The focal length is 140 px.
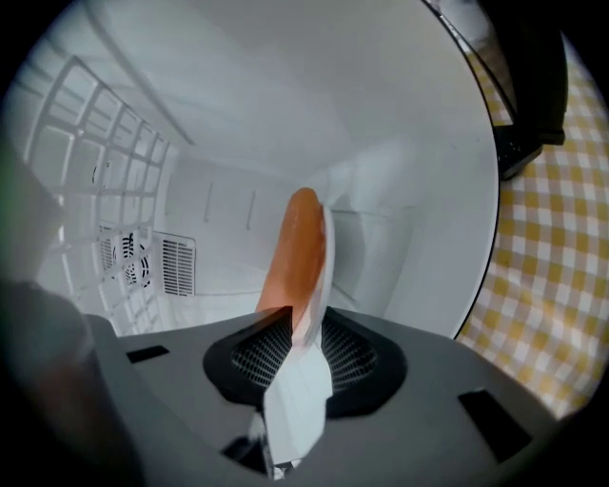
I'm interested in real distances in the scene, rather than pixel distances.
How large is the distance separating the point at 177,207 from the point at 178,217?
0.043 ft

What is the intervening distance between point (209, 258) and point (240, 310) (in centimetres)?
10.1

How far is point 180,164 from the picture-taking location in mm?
145

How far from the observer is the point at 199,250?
0.585ft

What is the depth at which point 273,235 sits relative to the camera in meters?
0.209

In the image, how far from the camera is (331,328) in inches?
3.52

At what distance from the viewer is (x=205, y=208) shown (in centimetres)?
17.0

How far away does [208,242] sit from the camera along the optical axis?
0.182 meters

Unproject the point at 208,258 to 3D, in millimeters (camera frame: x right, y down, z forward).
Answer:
(-142, 27, 185)

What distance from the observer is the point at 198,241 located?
0.176m

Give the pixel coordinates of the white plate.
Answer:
[302,380]

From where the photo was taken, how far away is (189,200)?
16.0 centimetres

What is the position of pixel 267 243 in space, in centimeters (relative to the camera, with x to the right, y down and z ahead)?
(-5.7, 0.6, 21.0)
